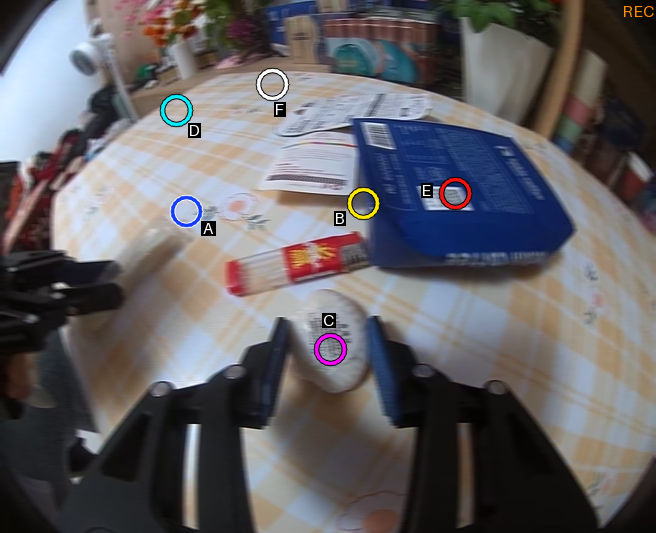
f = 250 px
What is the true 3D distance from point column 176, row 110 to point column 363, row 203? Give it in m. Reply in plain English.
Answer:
Just about 0.466 metres.
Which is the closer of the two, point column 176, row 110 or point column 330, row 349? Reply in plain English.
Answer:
Point column 330, row 349.
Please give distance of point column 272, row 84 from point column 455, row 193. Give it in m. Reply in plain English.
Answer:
Somewhere around 0.421 metres.
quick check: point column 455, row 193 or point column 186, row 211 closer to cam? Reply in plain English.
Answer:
Point column 455, row 193 is closer to the camera.
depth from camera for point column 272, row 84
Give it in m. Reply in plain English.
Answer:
It's about 0.374 metres away.
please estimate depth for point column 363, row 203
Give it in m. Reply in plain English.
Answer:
I'd say 0.180 metres.
